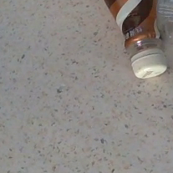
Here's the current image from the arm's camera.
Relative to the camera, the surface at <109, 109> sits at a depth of 320 mm.
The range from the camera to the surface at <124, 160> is 297 mm.
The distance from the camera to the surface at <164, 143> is 291 mm.
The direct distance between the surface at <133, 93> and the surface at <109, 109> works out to 28 mm.
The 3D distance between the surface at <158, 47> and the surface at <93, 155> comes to 116 mm.
